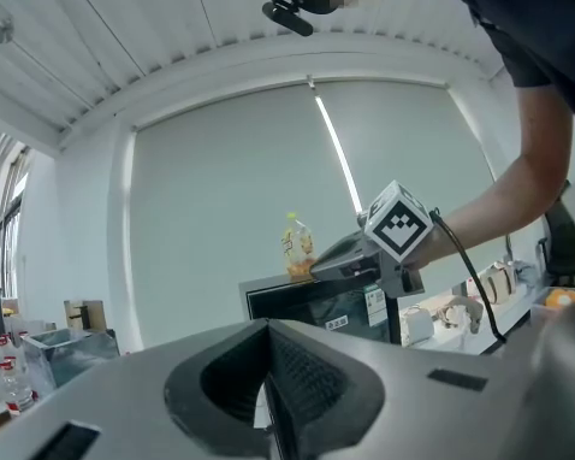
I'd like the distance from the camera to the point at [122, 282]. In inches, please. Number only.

39.4

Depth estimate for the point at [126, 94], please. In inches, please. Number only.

41.7

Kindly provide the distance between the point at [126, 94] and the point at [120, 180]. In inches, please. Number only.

34.1

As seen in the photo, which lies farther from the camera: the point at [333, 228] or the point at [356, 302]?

point at [333, 228]

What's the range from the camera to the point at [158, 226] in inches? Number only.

46.1

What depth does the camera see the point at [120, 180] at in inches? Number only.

44.6

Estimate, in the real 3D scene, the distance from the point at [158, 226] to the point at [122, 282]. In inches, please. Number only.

20.4

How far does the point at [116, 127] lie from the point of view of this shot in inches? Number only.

43.5

